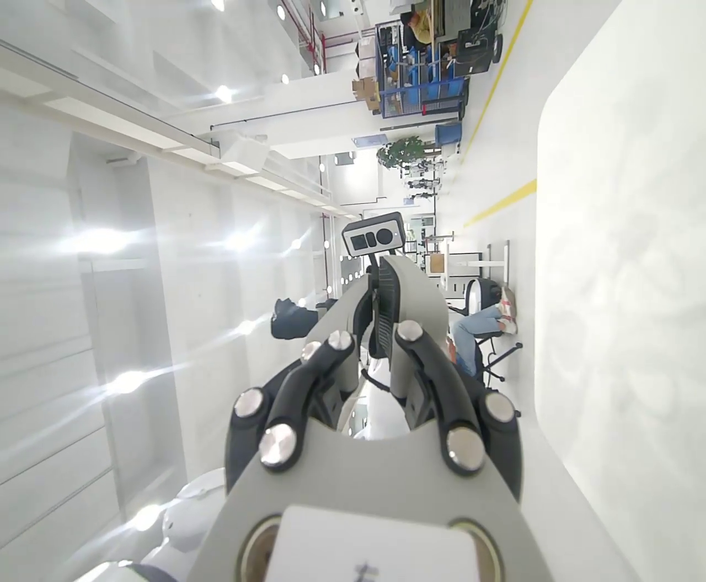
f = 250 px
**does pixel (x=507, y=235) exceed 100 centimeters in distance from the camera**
Yes

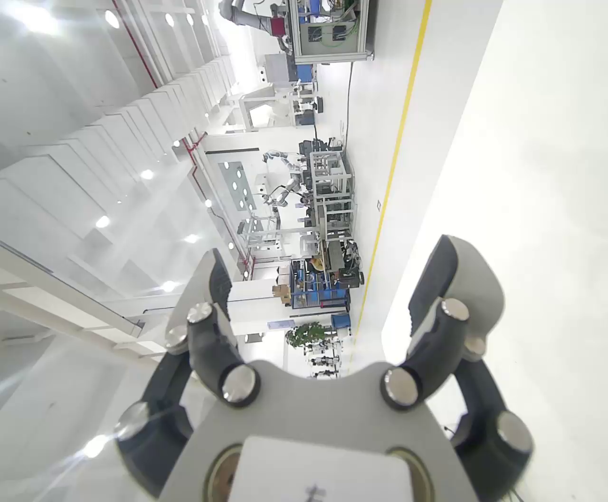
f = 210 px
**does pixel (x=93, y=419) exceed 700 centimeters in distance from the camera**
No

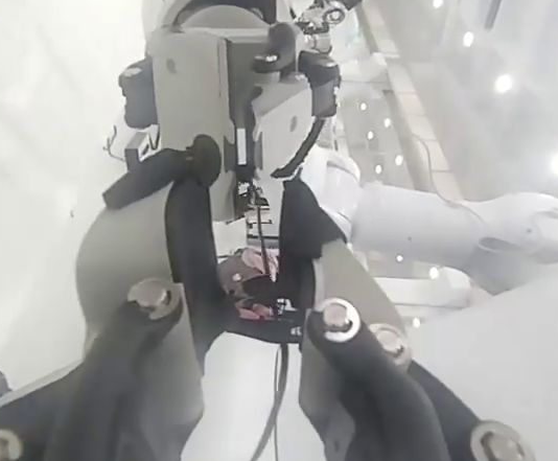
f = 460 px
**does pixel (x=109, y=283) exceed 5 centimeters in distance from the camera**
Yes

